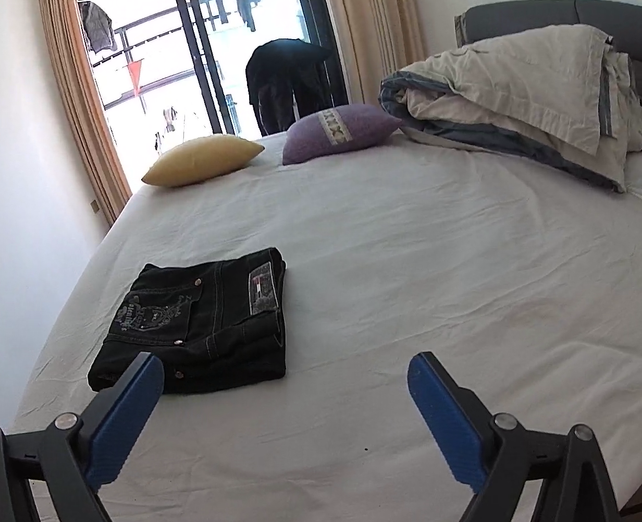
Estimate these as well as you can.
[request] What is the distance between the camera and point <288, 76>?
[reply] About 1.979 m.
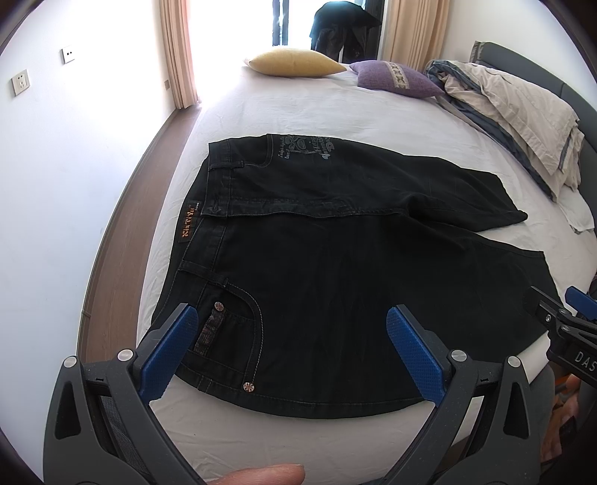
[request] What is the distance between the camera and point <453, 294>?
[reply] About 0.278 m.
